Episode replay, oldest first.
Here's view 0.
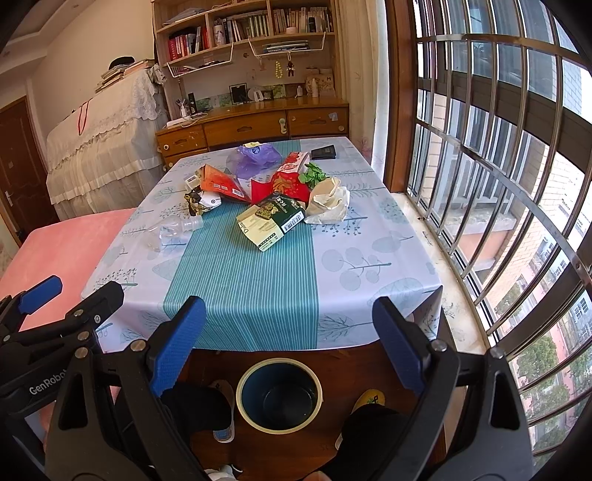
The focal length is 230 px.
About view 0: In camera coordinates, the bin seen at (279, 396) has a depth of 69.3 cm.
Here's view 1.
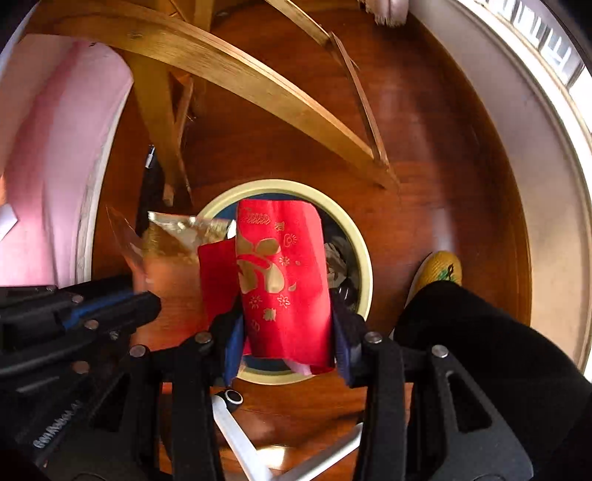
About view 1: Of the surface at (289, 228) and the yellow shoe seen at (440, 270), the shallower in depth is the surface at (289, 228).
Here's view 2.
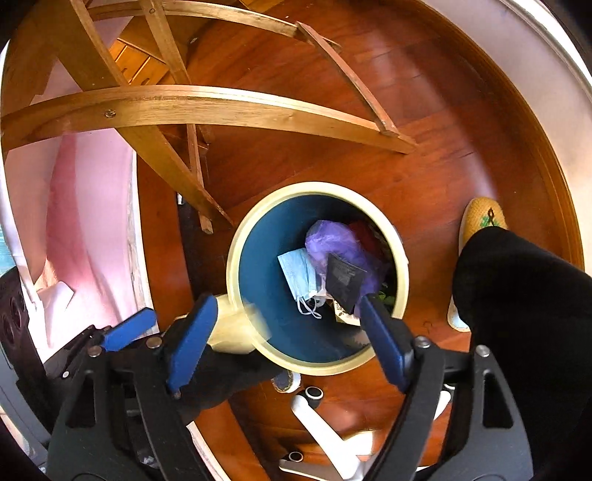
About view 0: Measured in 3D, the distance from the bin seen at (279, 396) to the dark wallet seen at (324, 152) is 86.1 cm.
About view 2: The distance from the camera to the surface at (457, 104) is 36.8 cm.
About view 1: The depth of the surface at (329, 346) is 9.1 cm.
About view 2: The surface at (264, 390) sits 58.4 cm from the camera.
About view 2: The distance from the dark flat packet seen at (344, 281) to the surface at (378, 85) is 49.2 cm.
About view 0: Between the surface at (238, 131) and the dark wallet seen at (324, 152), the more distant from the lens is the surface at (238, 131).
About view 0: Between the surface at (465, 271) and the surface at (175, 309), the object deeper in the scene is the surface at (465, 271).
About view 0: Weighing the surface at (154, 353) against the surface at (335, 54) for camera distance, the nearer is the surface at (154, 353).
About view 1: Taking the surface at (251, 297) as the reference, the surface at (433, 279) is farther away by 27.1 cm.
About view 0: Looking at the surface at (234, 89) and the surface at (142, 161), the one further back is the surface at (234, 89).
